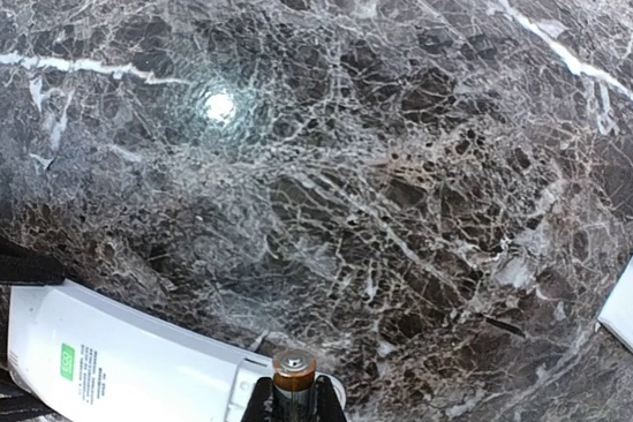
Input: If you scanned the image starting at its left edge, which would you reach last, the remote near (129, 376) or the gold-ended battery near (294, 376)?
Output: the gold-ended battery
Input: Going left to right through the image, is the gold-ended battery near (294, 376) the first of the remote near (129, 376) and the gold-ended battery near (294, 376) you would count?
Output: no
